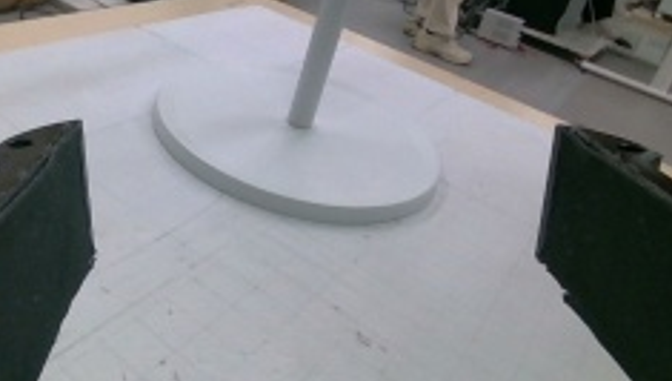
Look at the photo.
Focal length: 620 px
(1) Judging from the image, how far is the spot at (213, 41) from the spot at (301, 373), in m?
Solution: 0.380
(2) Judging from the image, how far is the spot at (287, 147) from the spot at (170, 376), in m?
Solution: 0.196
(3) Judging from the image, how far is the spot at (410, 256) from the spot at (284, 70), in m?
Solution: 0.226
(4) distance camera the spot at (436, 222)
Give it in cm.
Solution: 41.2
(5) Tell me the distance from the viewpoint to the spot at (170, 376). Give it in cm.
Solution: 25.1
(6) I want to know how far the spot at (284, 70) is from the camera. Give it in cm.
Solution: 52.6
